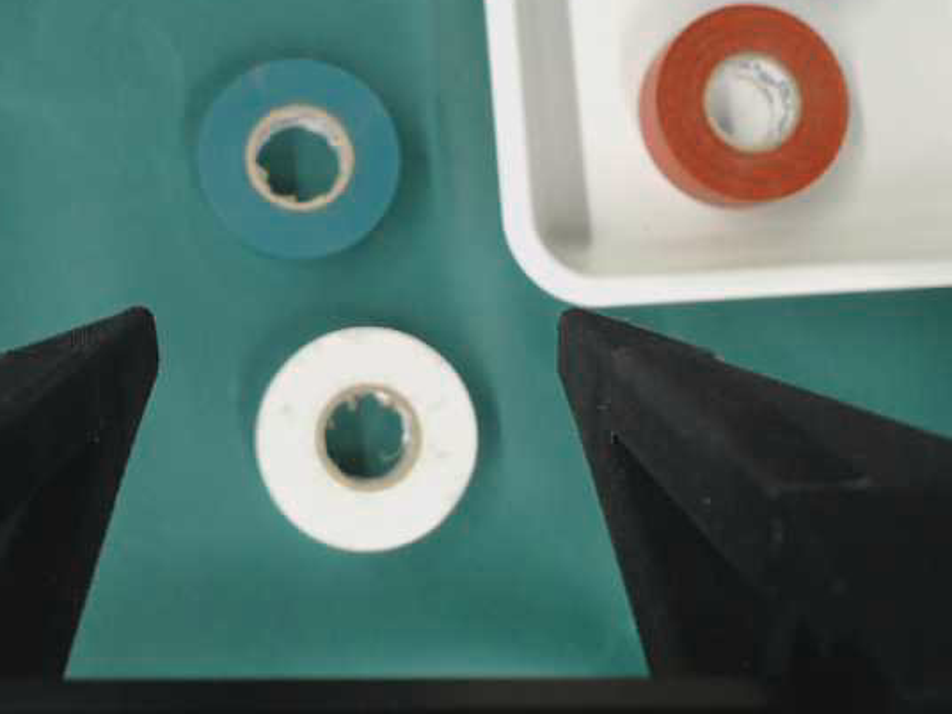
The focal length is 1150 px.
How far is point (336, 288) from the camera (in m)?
0.407
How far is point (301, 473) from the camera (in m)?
0.385
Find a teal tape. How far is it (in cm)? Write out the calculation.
Position in the image: (286, 93)
Endpoints: (228, 87), (370, 229)
Size in the image = sqrt((370 - 228)^2 + (229 - 87)^2) = 201 px
True size ≈ 6.9 cm
Distance from the camera = focal length * true size / size in the image = 1150 * 6.9 / 201 = 39.5 cm
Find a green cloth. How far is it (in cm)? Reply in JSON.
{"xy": [54, 13], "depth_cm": 40.7}
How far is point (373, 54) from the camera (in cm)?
41.9
